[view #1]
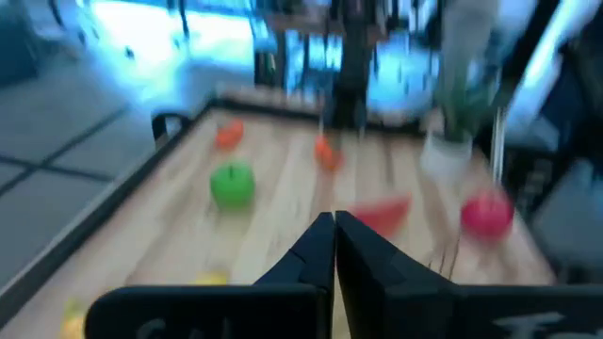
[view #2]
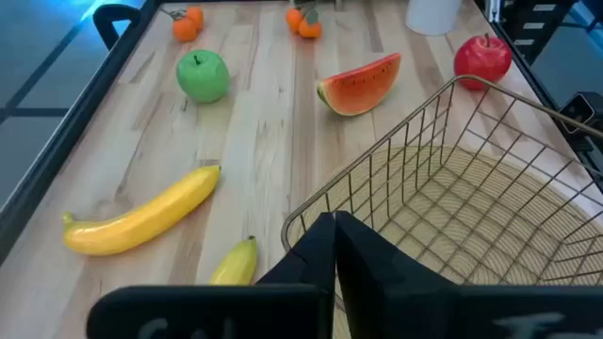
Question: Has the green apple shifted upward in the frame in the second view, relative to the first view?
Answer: Yes

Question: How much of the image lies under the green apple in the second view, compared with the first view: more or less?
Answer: More

